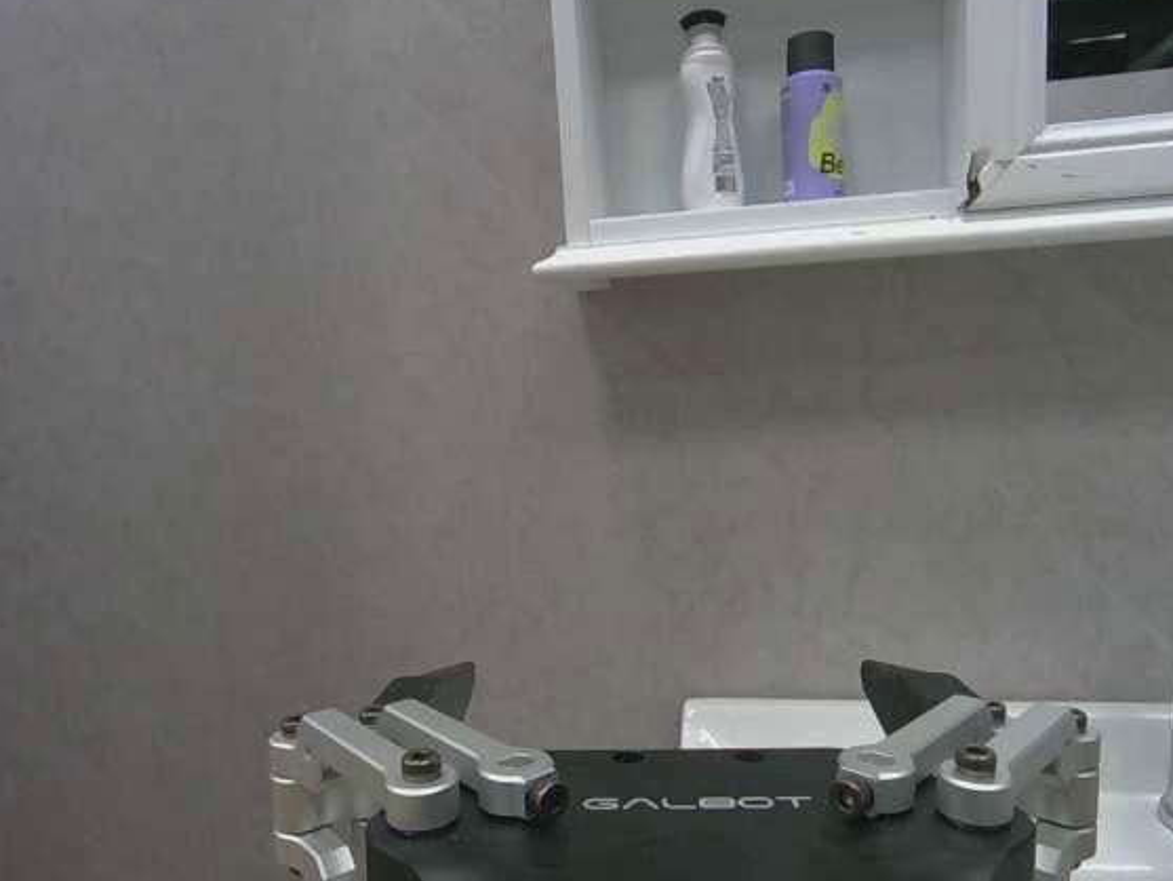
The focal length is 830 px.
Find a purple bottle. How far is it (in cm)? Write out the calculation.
Pixel: (813, 91)
Edge pixels: (811, 32), (815, 198)
Size in pixels = √((815 - 811)² + (198 - 32)²) = 166 px
Physical size ≈ 11.8 cm
Distance = focal length · physical size / size in pixels = 830 · 11.8 / 166 = 59.0 cm
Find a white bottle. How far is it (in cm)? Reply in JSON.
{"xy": [714, 175], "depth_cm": 59.7}
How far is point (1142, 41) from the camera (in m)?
0.57
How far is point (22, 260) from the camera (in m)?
0.80
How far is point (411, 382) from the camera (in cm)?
73.9
